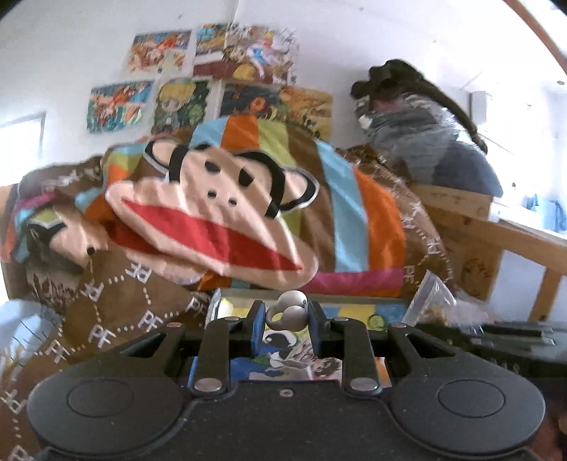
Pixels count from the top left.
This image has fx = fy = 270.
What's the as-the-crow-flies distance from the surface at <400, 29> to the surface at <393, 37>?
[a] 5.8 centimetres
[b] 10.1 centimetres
b
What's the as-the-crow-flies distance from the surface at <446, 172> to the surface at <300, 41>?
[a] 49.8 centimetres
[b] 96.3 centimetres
b
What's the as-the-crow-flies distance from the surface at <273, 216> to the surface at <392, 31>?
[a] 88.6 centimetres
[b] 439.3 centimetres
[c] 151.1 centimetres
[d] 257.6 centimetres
c
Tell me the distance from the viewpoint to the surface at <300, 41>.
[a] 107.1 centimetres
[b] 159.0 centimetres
a
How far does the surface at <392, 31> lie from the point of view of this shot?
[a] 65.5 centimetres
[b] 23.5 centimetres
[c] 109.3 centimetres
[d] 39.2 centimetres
c
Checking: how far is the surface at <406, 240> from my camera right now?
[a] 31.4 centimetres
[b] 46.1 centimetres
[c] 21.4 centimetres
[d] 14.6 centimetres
b
